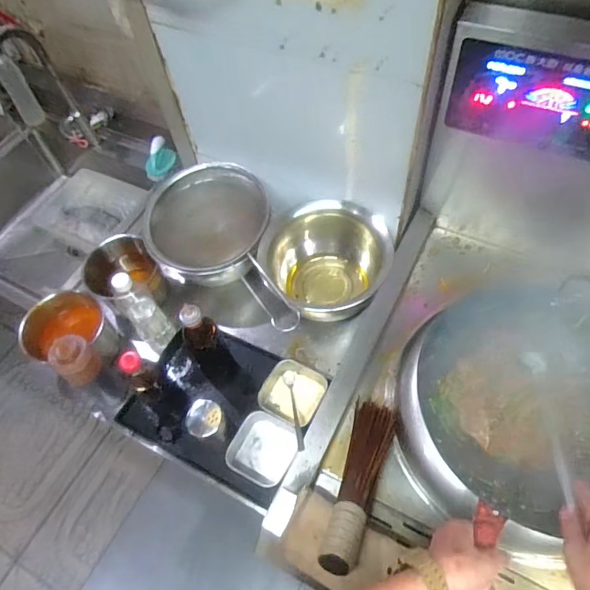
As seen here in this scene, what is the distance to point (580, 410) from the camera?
0.73 metres

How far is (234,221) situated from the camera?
0.92 meters

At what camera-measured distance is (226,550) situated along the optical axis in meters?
1.48

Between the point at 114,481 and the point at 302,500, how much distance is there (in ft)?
3.75

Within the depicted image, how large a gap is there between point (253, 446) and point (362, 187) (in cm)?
53.2

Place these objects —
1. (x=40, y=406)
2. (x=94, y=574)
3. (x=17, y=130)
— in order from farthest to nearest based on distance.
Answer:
(x=40, y=406)
(x=94, y=574)
(x=17, y=130)

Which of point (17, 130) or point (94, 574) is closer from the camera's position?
point (17, 130)

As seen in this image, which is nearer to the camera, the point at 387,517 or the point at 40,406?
the point at 387,517

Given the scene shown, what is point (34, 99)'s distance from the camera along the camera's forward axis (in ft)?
4.27

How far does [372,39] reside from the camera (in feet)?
2.08

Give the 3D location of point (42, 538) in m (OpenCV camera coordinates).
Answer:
(-0.815, 0.788, 1.462)

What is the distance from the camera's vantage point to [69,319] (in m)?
0.89

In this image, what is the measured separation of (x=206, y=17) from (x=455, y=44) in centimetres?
41.4

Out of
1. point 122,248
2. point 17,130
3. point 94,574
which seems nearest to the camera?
point 122,248

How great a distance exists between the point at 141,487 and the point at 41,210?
3.198ft

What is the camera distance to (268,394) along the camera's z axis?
2.735 feet

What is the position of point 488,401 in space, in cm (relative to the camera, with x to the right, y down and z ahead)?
(32.1, 17.7, 74.1)

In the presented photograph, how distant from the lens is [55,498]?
1528 mm

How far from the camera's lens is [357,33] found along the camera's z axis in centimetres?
63.8

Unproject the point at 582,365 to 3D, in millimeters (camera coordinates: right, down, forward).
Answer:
(477, 116, 738)

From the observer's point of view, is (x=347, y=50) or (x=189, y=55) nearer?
(x=347, y=50)

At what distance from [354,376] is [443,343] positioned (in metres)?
0.17

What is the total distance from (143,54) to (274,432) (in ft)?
2.50
